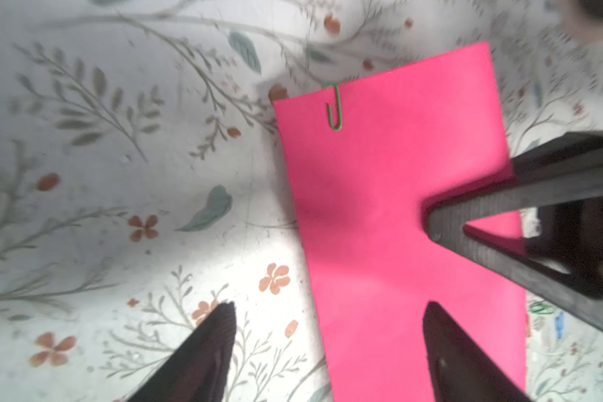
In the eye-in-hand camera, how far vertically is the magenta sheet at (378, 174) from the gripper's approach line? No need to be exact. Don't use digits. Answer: up: three centimetres
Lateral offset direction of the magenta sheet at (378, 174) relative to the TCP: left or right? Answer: right
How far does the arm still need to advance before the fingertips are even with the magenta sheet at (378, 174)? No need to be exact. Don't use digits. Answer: four centimetres
